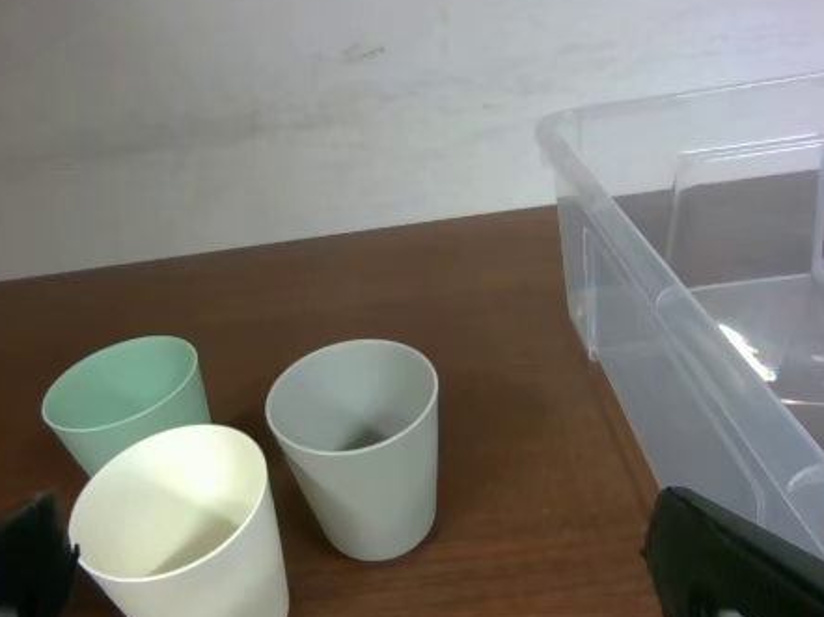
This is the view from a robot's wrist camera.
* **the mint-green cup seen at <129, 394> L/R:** left
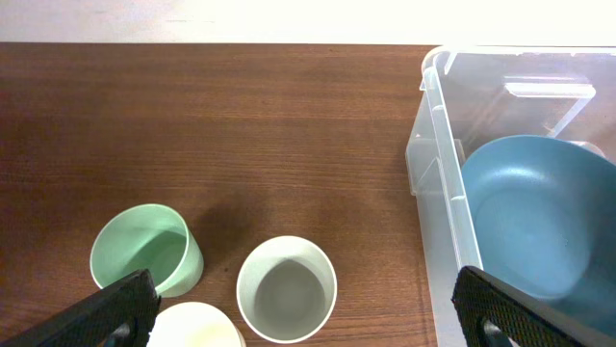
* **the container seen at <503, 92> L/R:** right
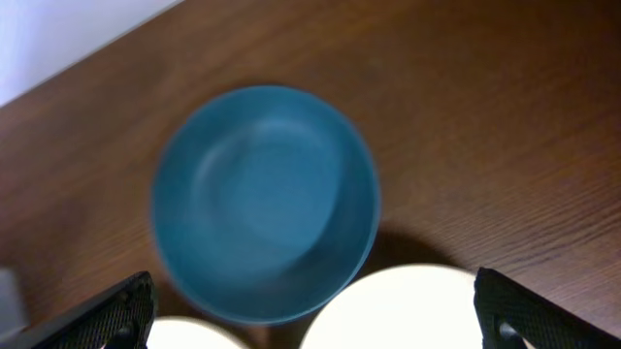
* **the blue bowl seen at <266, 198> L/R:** left
